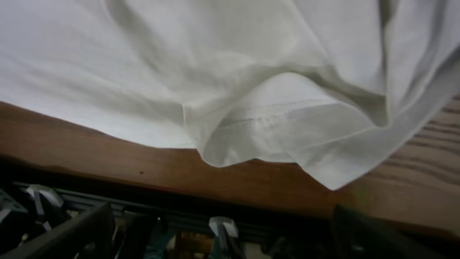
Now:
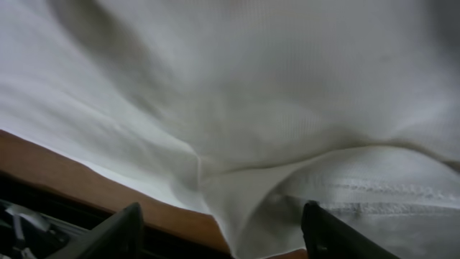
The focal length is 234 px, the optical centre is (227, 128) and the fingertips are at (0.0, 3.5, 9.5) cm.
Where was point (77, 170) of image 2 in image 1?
[88, 142]
